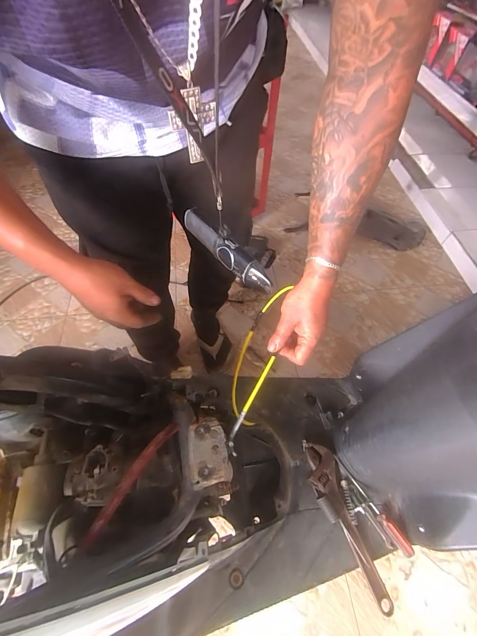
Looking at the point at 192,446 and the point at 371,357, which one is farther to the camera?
the point at 371,357

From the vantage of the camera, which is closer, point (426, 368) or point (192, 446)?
point (192, 446)

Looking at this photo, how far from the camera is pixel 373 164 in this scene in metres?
0.330

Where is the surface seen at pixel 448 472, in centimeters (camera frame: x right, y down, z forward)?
(32.0, 23.6, 45.8)

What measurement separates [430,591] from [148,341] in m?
0.900

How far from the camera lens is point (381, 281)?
4.031 feet

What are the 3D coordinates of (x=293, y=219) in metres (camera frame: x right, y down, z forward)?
(0.253, -0.453, 1.389)

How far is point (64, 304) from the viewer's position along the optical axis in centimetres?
117.5

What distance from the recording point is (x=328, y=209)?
1.199 feet

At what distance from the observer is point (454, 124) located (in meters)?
1.677

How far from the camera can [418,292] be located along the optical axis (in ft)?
3.956

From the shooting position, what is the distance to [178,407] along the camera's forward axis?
1.463 ft

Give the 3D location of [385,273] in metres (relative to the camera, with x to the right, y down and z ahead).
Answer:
(0.610, -0.186, 1.251)

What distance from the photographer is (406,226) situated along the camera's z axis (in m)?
1.368

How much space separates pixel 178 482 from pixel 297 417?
1.173 feet

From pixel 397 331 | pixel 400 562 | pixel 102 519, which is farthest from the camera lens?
pixel 397 331

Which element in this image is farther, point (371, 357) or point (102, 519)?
point (371, 357)

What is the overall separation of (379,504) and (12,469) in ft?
2.231

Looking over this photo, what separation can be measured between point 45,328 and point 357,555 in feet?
3.750

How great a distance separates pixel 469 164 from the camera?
1619 mm

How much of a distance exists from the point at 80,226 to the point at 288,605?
0.923 m

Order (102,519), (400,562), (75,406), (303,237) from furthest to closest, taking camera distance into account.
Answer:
(303,237), (400,562), (75,406), (102,519)

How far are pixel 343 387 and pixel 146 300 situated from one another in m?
0.548
